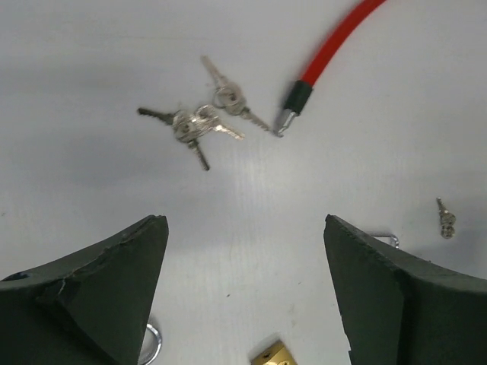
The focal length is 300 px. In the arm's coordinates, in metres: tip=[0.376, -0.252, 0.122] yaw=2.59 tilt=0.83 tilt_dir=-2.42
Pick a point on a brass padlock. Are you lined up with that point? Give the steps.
Brass padlock: pixel (276, 355)
Where the gripper would land if it went straight down: (207, 196)
Gap right in the image ≈ 0.061 m
Gap up in the image ≈ -0.149 m
Image right, in the arm's axes = (cos(yaw), sin(yaw)) = (cos(2.59), sin(2.59)) = (-0.852, 0.524)
Image up, in the arm's axes = (-sin(yaw), cos(yaw)) = (-0.524, -0.852)
Move = gap right × image right + gap up × image up = 0.061 × (-0.852, 0.524) + (-0.149) × (-0.524, -0.852) = (0.026, 0.159) m
Target = tip + move = (0.376, -0.252) + (0.026, 0.159) = (0.402, -0.093) m
Length of the move = √(0.026² + 0.159²) = 0.161 m
Lined up (within 0.02 m)? 0.161 ≥ 0.02, so no
